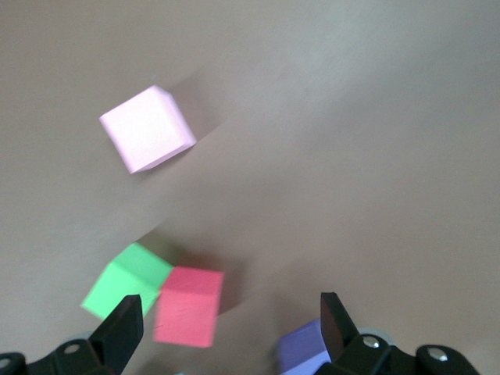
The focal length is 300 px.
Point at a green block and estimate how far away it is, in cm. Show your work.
Location: (136, 273)
Endpoints: (104, 271), (153, 303)
Size in pixels = sqrt((153 - 104)^2 + (303 - 271)^2) = 59 px
Real size: about 6.2 cm
Depth = focal length * real size / size in pixels = 300 * 6.2 / 59 = 31.5 cm
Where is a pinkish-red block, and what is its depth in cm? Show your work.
Location: (190, 296)
Endpoints: (182, 344), (193, 269)
Size in pixels = sqrt((193 - 182)^2 + (344 - 269)^2) = 76 px
Real size: about 8.2 cm
Depth = focal length * real size / size in pixels = 300 * 8.2 / 76 = 32.4 cm
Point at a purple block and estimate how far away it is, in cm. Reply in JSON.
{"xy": [148, 130], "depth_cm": 28.9}
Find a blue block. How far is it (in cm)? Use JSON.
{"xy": [302, 353], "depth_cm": 34.2}
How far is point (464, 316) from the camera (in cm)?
38.0
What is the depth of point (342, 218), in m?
0.36
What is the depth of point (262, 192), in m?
0.36
